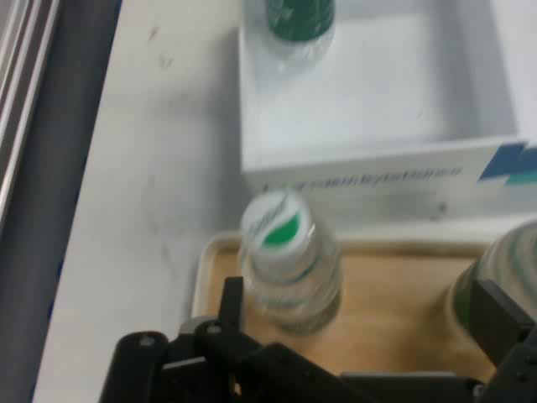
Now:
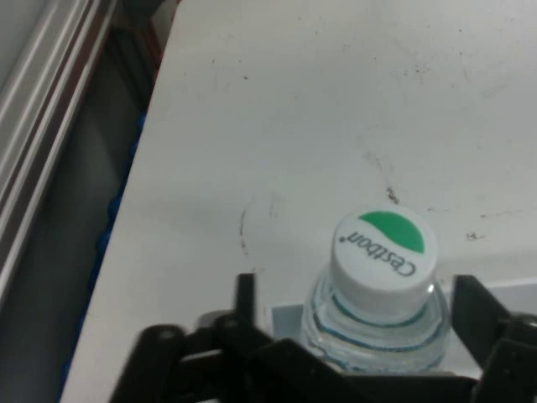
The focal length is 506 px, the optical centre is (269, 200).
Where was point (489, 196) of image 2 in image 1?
out of view
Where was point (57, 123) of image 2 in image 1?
out of view
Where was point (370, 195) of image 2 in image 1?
out of view
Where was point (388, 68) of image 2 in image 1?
out of view
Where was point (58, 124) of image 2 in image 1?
out of view
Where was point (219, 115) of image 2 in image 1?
out of view
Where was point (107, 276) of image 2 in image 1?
out of view
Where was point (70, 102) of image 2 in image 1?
out of view
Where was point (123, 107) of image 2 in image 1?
out of view
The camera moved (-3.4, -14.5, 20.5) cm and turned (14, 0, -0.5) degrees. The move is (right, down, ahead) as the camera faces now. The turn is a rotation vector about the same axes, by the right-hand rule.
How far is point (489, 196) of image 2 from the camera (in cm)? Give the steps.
In image 1: out of view, so can't triangulate
Estimated depth ≈ 38.0 cm
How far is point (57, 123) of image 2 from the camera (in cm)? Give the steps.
In image 1: out of view, so can't triangulate
Estimated depth ≈ 56.0 cm
